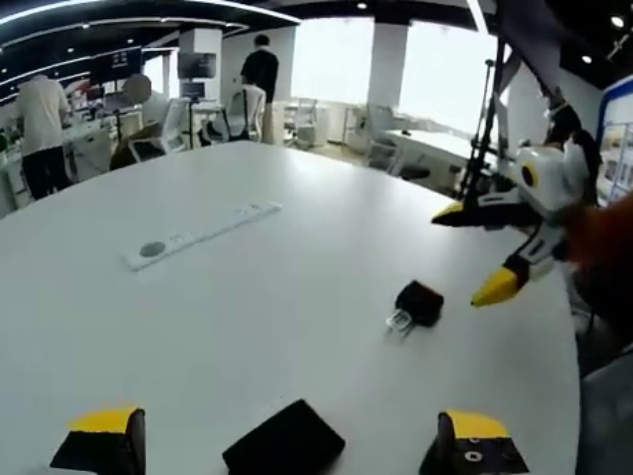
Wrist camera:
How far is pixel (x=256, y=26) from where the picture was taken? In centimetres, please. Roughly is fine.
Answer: About 475 cm from the camera.
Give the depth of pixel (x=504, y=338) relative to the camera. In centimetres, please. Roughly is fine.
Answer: I'd say 30 cm.
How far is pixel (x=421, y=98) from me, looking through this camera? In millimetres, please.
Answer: Roughly 3830 mm.
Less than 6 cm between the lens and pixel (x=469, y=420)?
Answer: no
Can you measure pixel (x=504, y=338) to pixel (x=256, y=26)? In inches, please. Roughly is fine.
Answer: ~254 in
